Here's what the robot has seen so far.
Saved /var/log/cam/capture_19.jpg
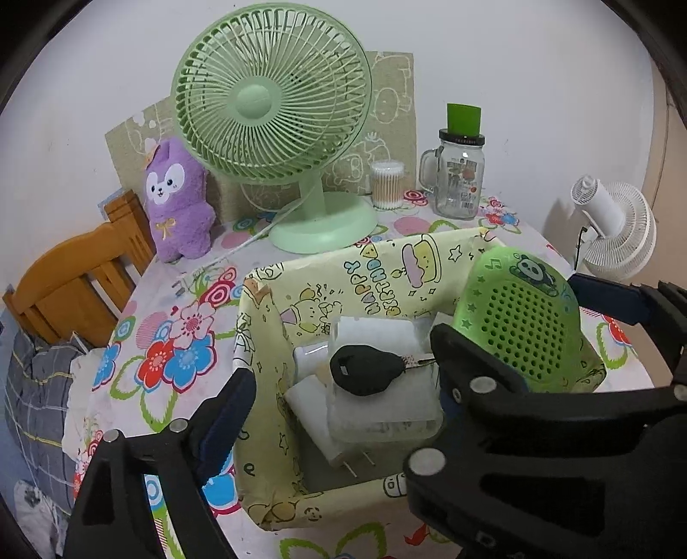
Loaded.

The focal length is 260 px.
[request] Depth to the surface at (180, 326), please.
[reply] approx. 28.6cm
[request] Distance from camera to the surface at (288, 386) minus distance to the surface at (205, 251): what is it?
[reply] approx. -21.1cm
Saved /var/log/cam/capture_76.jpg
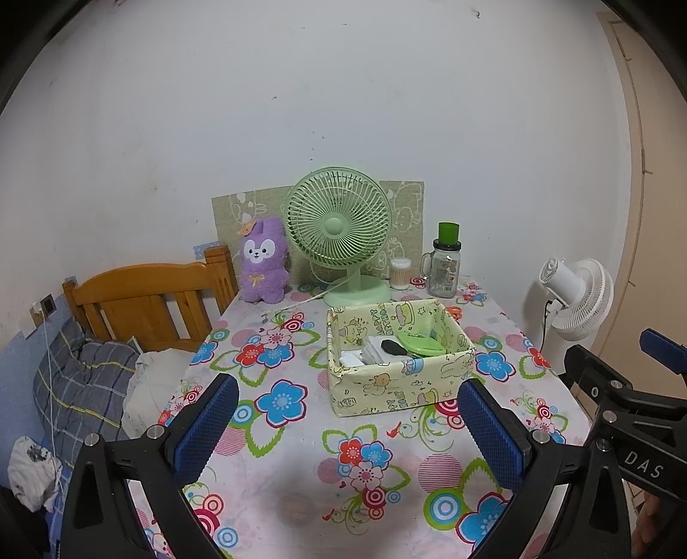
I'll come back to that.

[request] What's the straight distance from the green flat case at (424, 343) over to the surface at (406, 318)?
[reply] approx. 6.7cm
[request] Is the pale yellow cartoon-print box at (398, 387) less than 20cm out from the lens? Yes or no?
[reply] no
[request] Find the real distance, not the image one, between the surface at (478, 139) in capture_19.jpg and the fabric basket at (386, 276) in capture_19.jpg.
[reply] approx. 28.7cm
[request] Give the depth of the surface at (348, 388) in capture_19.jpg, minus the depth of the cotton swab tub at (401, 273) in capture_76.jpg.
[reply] -56.6cm
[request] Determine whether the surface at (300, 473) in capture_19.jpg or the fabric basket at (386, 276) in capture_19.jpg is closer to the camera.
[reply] the surface at (300, 473) in capture_19.jpg
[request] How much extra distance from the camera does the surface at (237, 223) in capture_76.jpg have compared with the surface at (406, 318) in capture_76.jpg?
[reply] approx. 23.4cm
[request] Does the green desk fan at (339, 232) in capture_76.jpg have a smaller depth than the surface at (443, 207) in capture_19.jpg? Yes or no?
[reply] no
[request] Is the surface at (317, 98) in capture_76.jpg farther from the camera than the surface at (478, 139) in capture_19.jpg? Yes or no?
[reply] yes
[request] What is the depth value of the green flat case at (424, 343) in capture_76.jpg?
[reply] approx. 40.1cm
